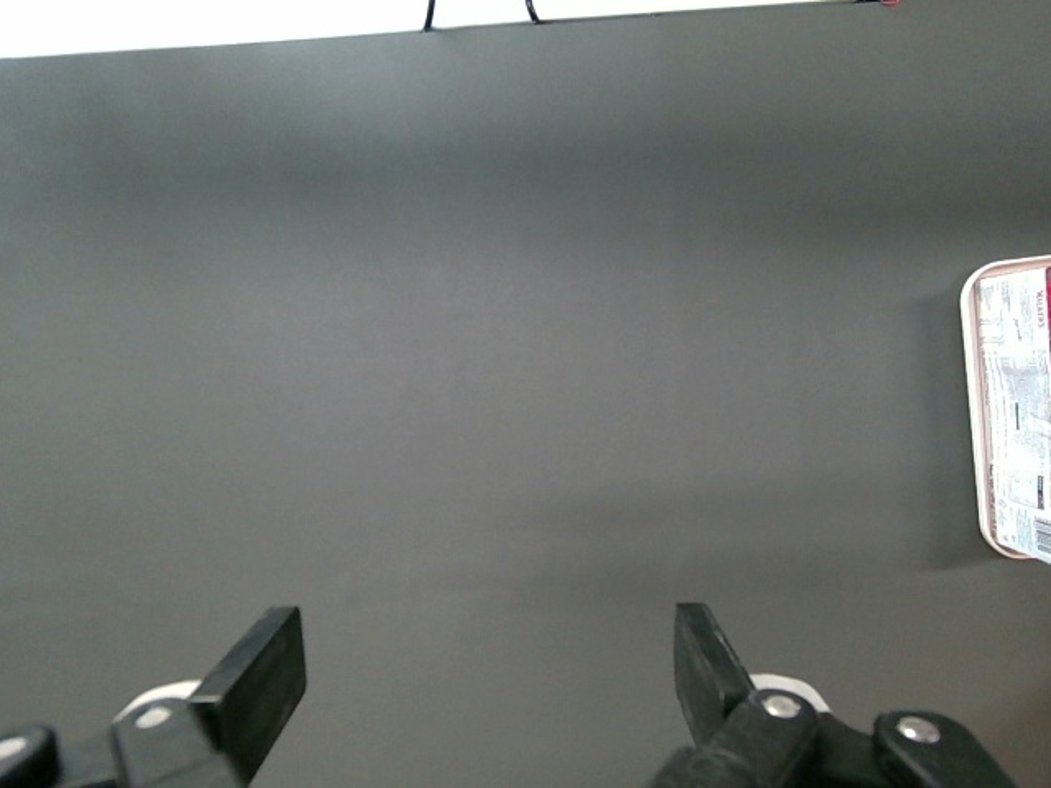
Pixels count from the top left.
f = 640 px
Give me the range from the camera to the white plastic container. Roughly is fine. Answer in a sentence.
It's about 52 cm away.
